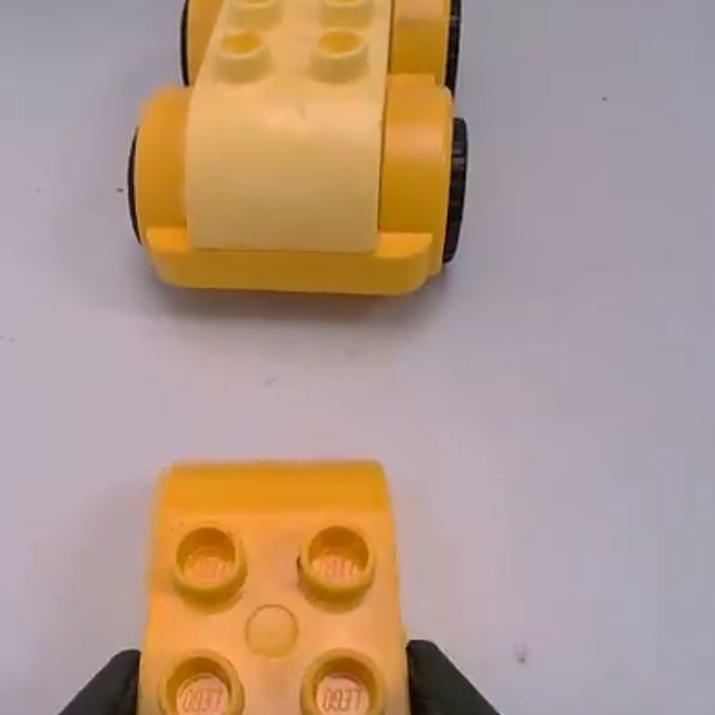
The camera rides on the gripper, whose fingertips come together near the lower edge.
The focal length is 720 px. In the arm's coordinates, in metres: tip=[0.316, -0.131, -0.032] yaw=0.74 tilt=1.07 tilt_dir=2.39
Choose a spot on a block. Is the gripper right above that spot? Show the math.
Block: pixel (274, 626)
Spot straight below the gripper: (276, 686)
Gap right in the picture ≈ 0.002 m
Gap up in the picture ≈ 0.004 m
Picture right, in the arm's axes = (cos(yaw), sin(yaw)) = (cos(0.74), sin(0.74)) = (0.738, 0.674)
Picture up, in the arm's axes = (-sin(yaw), cos(yaw)) = (-0.674, 0.738)
Move = gap right × picture right + gap up × picture up = 0.002 × (0.738, 0.674) + 0.004 × (-0.674, 0.738) = (-0.001, 0.004) m
Target = tip + move = (0.316, -0.131) + (-0.001, 0.004) = (0.315, -0.127) m
Length of the move = √((-0.001)² + 0.004²) = 0.004 m
Lined up (within 0.02 m)? 0.004 < 0.02, so yes
